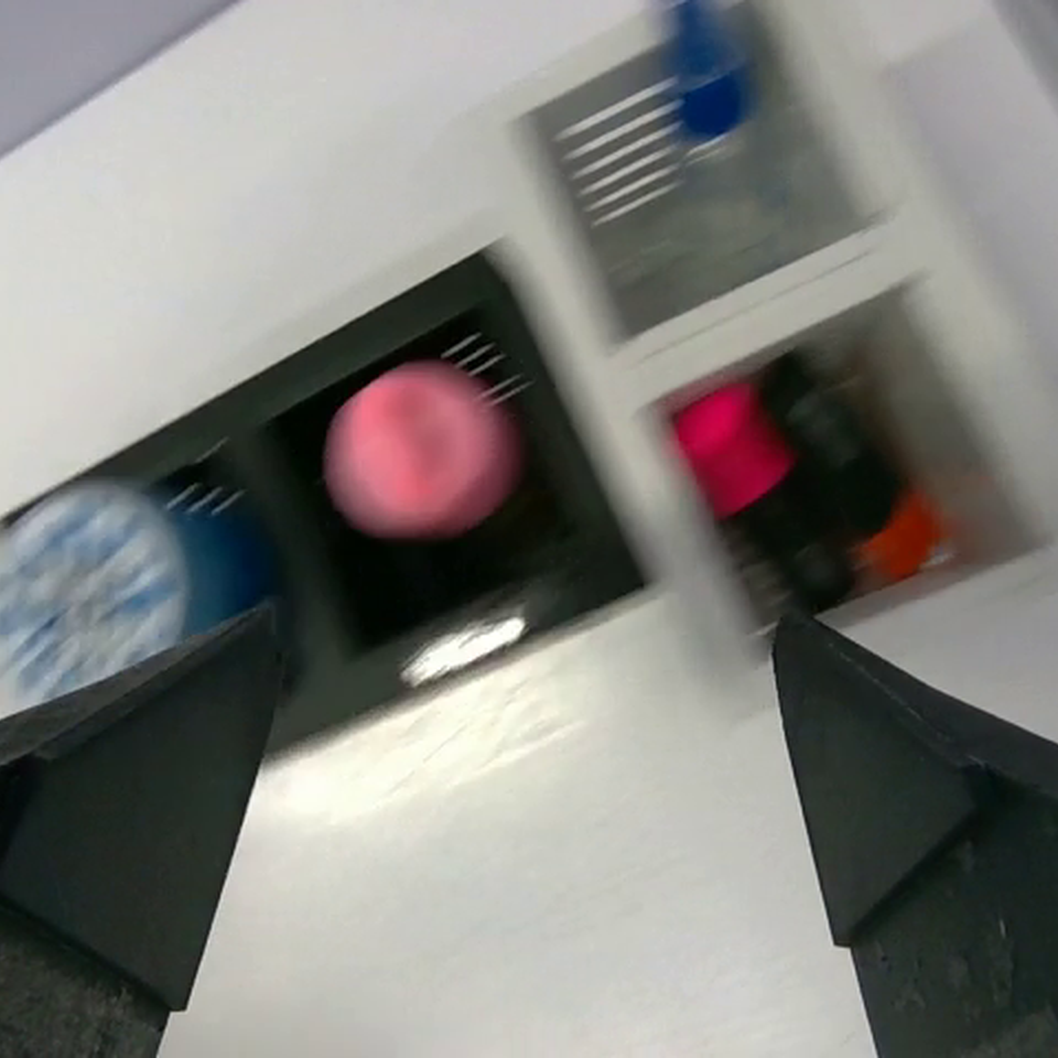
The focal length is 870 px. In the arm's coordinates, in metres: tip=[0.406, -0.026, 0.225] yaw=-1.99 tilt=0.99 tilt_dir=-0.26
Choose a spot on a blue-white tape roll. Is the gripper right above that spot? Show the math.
Blue-white tape roll: pixel (113, 571)
Where the gripper would land: (668, 621)
Error right in the image ≈ -0.121 m
Error up in the image ≈ 0.013 m
Image right, in the arm's axes = (cos(yaw), sin(yaw)) = (cos(-1.99), sin(-1.99)) = (-0.407, -0.913)
Image up, in the arm's axes = (-sin(yaw), cos(yaw)) = (0.913, -0.407)
Move = error right × image right + error up × image up = -0.121 × (-0.407, -0.913) + 0.013 × (0.913, -0.407) = (0.061, 0.105) m
Goal = tip + move = (0.406, -0.026) + (0.061, 0.105) = (0.467, 0.079) m
Length of the move = √(0.061² + 0.105²) = 0.121 m
Lined up (within 0.02 m)? 0.121 ≥ 0.02, so no
